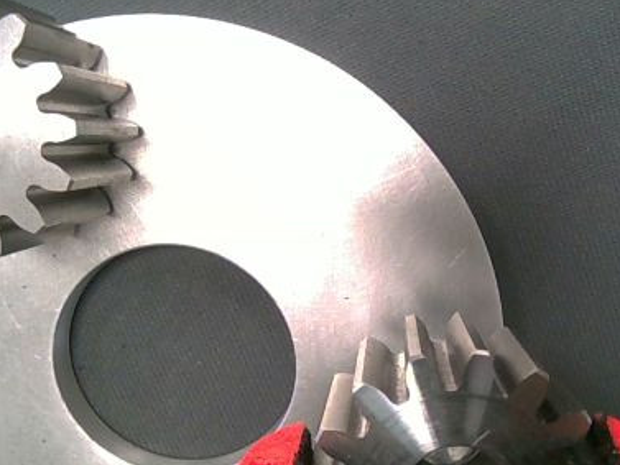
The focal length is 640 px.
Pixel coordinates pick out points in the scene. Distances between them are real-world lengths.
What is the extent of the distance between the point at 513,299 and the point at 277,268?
0.050m

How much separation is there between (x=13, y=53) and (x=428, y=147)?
0.070 metres

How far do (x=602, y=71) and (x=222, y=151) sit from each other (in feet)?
0.251

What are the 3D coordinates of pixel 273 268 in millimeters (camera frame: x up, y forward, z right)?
(-7, 128, -7)

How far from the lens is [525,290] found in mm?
130

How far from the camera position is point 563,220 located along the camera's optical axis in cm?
12.7

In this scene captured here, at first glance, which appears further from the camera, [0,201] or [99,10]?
[99,10]

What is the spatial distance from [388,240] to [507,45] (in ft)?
0.148

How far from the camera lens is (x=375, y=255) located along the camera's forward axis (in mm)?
126

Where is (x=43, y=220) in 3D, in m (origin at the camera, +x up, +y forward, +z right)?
(0.001, 0.103, -0.040)

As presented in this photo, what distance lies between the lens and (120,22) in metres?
0.125

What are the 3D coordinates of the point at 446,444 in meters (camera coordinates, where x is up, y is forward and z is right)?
(-0.028, 0.080, 0.018)

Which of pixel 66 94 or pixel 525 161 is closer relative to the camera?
pixel 66 94

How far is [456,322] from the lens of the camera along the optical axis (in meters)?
0.105

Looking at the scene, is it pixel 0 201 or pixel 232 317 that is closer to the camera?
pixel 0 201

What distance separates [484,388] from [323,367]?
5.4cm

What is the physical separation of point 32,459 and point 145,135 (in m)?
0.073

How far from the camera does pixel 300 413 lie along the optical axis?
13.2 cm

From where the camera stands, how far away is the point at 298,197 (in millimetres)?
126

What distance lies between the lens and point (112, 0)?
0.432 ft

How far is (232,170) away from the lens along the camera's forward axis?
126mm
